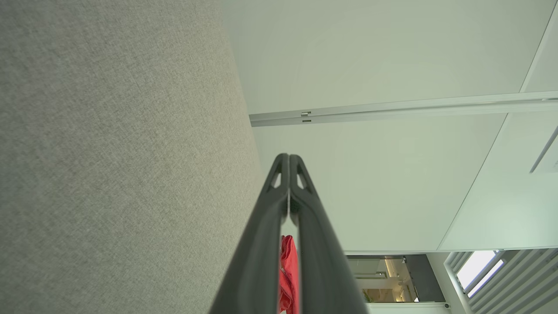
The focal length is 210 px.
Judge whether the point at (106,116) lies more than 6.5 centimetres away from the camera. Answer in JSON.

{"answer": true}

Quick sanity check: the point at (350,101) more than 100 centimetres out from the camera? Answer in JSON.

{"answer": false}

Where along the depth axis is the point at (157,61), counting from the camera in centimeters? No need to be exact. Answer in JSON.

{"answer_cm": 18}

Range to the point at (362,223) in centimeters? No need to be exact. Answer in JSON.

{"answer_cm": 116}

